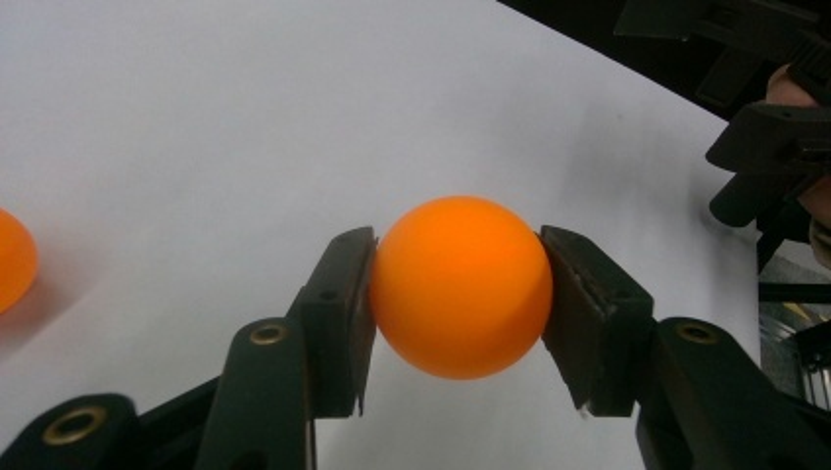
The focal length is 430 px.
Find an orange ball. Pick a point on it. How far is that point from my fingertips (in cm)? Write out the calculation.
Where the fingertips would meet: pixel (452, 263), depth ≈ 11.4 cm
Orange ball: pixel (463, 279), depth ≈ 6.9 cm
Forward = object depth − fingertip depth = 6.9 − 11.4 = -4.5 cm
Right of the fingertips ≈ -0.2 cm
Down from the fingertips ≈ 0.0 cm
Distance = √(forward² + right² + down²) = √((-4.5)² + (-0.2)² + 0.0²) = 4.5 cm
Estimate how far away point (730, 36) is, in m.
0.201
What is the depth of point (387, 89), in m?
0.265
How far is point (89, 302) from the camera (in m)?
0.148
